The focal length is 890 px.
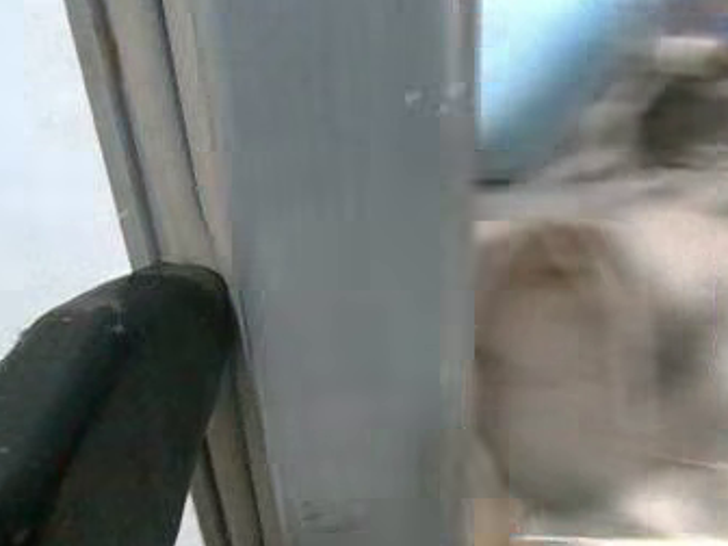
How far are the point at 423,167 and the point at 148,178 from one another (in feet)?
0.099

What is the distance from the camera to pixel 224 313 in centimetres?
8.4

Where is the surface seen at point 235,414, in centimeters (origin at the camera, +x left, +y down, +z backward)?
(1.6, 1.7, -11.0)

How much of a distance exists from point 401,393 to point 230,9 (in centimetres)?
4.7

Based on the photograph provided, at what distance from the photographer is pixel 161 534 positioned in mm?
81

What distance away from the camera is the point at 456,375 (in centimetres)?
10.3

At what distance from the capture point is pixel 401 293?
9.6cm

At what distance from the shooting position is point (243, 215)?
0.303ft

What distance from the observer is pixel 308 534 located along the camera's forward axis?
0.122 m

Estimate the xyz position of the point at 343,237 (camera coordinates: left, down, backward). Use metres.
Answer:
(0.002, -0.004, -0.093)

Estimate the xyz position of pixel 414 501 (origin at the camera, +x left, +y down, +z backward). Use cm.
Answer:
(-0.7, 2.9, -11.4)

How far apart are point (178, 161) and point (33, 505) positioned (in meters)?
0.042

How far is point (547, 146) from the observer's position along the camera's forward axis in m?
0.884

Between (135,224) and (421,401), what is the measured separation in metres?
0.039

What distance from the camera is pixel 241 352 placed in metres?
0.103

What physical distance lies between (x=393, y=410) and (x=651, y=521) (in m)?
1.041

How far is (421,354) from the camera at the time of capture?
0.100 meters

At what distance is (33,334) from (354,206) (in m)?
0.032
